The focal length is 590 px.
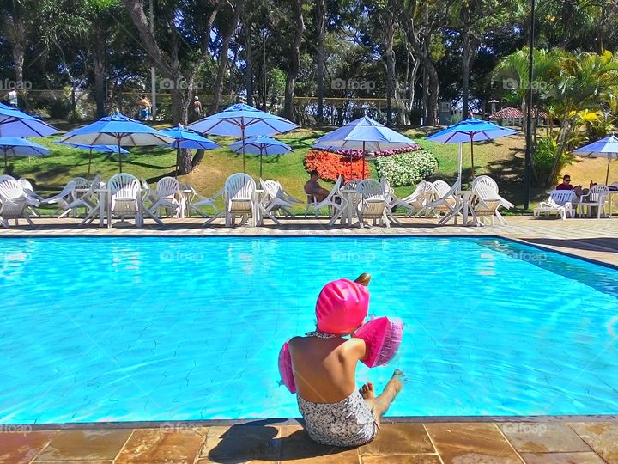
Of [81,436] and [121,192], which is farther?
[121,192]

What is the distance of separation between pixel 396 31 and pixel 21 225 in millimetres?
27554

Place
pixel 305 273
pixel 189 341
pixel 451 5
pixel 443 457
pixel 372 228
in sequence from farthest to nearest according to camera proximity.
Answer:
pixel 451 5
pixel 372 228
pixel 305 273
pixel 189 341
pixel 443 457

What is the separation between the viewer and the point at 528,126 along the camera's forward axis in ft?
56.5

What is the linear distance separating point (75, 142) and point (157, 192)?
2160mm

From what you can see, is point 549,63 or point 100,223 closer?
point 100,223

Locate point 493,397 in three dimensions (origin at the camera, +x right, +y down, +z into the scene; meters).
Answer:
(1.13, 1.00, 3.53)

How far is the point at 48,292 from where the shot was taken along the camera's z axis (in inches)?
254

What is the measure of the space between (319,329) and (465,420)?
32.7 inches

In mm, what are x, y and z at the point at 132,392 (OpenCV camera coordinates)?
(-1062, 966, 3607)

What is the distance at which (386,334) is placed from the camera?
2.34 m

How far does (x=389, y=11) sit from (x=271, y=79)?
1680 centimetres

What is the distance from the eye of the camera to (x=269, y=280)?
277 inches

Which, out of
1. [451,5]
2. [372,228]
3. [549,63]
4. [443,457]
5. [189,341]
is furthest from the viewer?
[451,5]

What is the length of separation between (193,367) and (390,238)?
7.15 m

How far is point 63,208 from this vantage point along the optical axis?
14098mm

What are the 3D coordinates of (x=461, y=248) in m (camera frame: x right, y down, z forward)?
(2.54, 0.28, 9.70)

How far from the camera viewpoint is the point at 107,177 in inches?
778

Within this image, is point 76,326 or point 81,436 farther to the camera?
point 76,326

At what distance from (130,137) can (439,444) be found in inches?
530

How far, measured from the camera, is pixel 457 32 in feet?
125

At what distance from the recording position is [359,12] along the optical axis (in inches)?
1245

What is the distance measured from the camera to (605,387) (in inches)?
141
